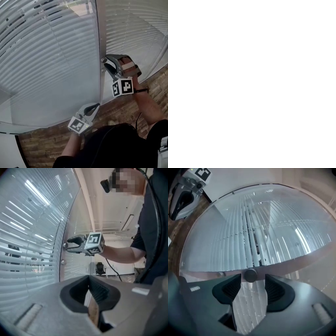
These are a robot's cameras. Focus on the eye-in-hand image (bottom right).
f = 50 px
Quick check: width of the knob @ column 251, row 275?
=> approx. 0.030 m
